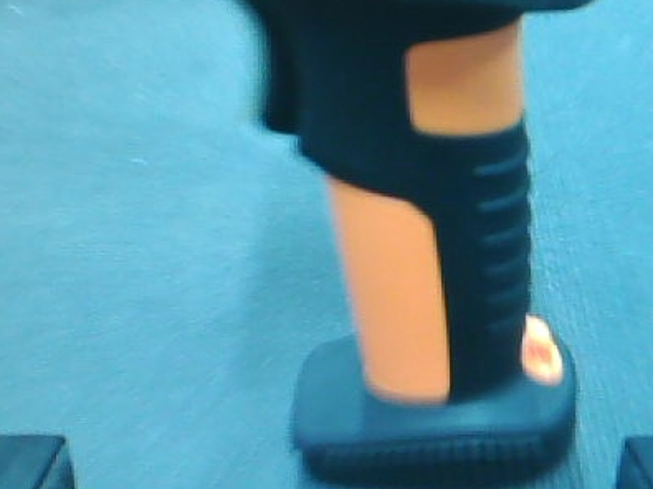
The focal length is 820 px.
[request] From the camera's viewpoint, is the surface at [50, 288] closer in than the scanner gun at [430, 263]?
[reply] No.
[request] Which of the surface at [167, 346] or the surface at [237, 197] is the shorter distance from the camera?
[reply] The surface at [167, 346] is closest.
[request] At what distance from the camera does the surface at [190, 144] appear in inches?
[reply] That's 16.3 inches.
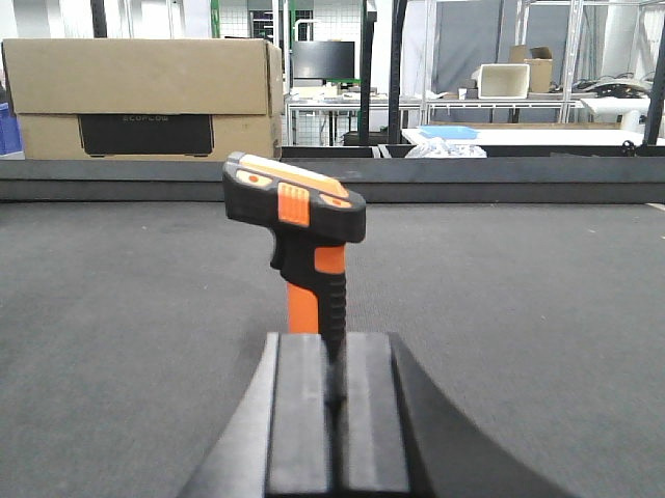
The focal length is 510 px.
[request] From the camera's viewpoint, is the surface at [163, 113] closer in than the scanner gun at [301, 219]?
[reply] No.
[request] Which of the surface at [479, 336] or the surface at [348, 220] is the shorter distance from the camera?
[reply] The surface at [348, 220] is closest.
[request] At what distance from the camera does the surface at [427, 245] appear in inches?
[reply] That's 29.1 inches.
